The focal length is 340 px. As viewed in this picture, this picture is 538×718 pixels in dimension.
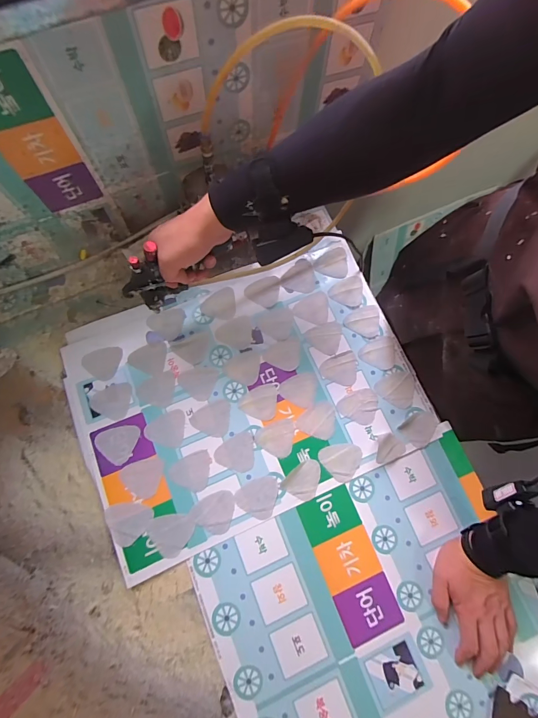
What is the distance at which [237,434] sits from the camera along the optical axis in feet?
1.79

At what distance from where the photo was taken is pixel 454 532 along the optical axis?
0.53m

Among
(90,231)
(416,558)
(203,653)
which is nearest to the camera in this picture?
(203,653)

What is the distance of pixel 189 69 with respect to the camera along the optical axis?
1.421ft

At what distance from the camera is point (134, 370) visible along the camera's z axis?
561mm

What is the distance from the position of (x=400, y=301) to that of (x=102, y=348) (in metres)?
0.51

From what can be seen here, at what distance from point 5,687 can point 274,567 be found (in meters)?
0.32

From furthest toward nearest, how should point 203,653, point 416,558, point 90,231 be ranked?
point 90,231, point 416,558, point 203,653

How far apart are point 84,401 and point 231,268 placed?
329mm

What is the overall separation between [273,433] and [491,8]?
499mm

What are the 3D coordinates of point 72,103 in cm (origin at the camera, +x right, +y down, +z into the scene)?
(-23.6, -30.8, 41.2)

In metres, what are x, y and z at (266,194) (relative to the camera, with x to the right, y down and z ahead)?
(-0.002, -0.174, 0.363)

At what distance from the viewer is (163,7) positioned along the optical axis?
0.37 metres

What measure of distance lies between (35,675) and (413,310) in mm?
650

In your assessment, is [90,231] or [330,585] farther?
[90,231]

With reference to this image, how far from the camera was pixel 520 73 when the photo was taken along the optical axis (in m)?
0.24

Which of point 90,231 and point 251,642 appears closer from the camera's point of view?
point 251,642

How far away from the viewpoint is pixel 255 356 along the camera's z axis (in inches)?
22.83

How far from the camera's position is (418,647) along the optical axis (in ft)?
1.65

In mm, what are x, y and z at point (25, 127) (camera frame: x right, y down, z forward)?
(-293, -278, 412)

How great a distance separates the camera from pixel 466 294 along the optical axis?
415 mm

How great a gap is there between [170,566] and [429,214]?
3.865 ft
